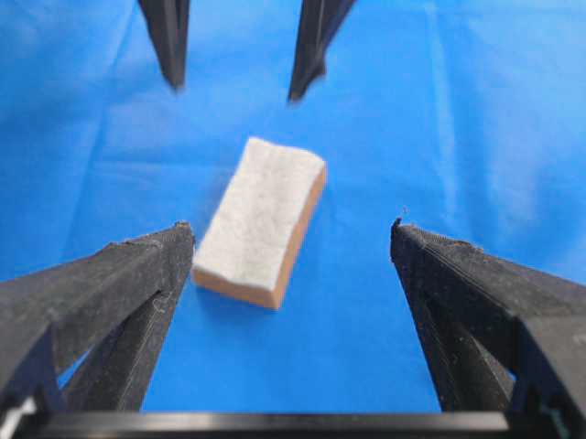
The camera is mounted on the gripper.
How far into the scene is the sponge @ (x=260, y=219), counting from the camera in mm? Depth: 364 mm.
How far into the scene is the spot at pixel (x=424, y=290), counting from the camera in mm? Depth: 139 mm.
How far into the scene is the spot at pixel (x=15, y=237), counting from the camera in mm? Depth: 394 mm.
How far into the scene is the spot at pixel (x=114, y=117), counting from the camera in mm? Depth: 449 mm.
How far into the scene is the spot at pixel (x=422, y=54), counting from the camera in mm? Depth: 472 mm.
